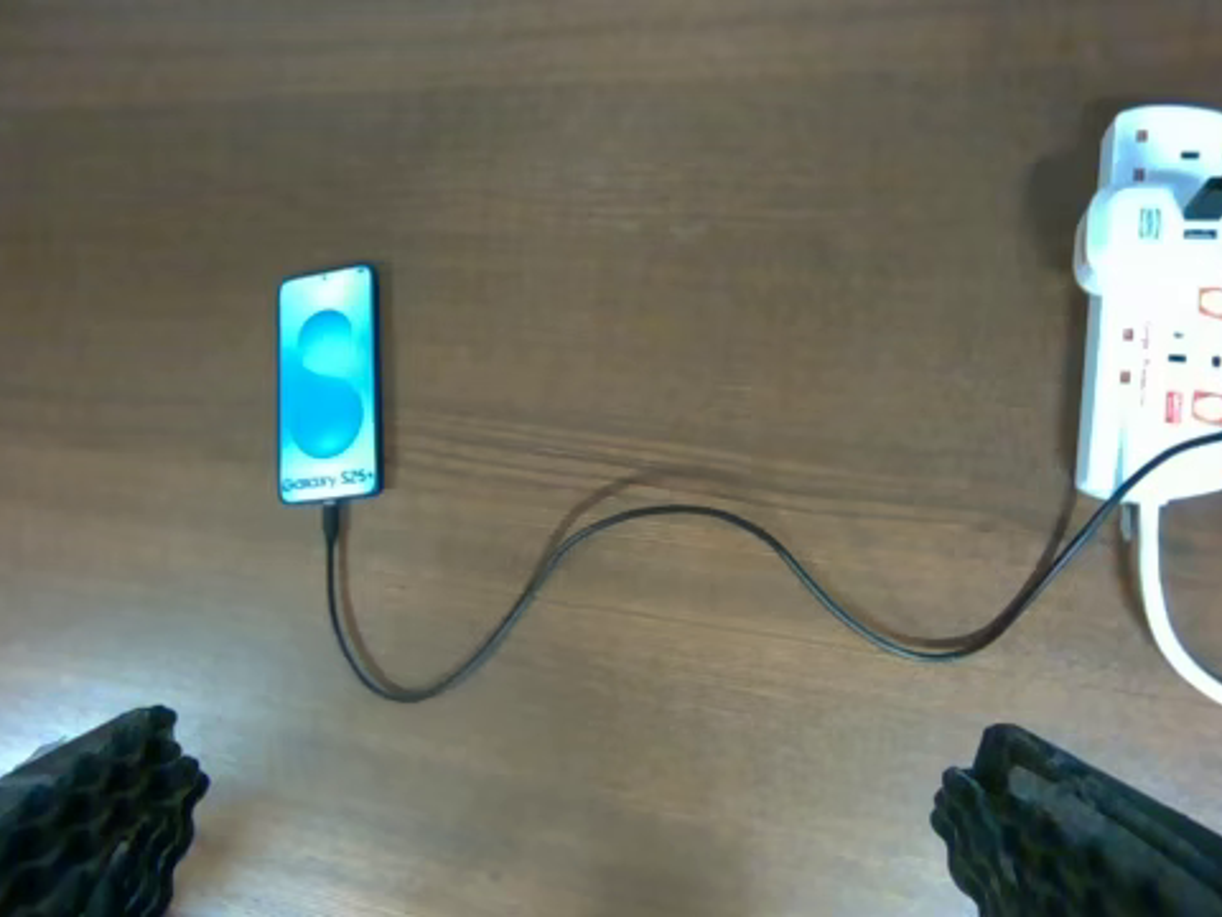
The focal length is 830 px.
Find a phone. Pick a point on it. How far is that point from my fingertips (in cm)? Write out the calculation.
Where the fingertips would meet: at (579, 759), depth: about 9.5 cm
Phone: at (329, 296), depth: about 56.5 cm
Ahead = object depth - fingertip depth = 56.5 - 9.5 = 47.0 cm
Right of the fingertips: about -17.1 cm
Down from the fingertips: about -14.4 cm
Total distance = sqrt(ahead^2 + right^2 + down^2) = sqrt(47.0^2 + (-17.1)^2 + (-14.4)^2) = 52.0 cm
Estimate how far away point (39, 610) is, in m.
0.59
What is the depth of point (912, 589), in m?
0.45
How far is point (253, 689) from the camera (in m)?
0.54
